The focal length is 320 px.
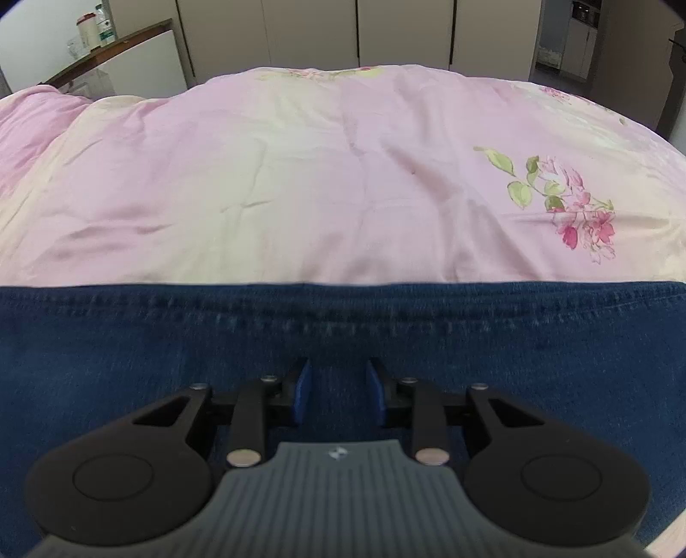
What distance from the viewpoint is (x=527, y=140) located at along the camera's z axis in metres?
0.24

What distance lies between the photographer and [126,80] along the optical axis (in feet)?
2.63

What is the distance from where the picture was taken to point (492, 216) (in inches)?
7.45

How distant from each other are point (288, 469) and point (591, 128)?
0.45 m

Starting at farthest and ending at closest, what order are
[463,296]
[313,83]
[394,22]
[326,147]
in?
[394,22]
[313,83]
[326,147]
[463,296]

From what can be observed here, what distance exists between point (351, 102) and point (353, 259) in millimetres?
211

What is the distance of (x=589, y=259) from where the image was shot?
170mm

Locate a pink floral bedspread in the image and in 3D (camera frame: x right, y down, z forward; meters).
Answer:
(343, 180), at (0.001, -0.076, 0.218)

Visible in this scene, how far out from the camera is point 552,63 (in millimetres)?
2512

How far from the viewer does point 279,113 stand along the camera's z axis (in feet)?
0.94

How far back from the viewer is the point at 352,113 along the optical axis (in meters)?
0.28

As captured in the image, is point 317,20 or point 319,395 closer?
point 319,395

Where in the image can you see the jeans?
[343, 335]

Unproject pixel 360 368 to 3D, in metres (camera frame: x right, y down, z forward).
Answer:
(0.008, 0.033, 0.129)

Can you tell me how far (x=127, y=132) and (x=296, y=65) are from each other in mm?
1192

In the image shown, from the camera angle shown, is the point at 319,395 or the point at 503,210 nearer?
the point at 319,395

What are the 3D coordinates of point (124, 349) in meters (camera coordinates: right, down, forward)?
(-0.112, 0.031, 0.135)

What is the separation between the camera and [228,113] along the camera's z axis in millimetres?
298

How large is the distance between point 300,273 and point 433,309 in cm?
7.4
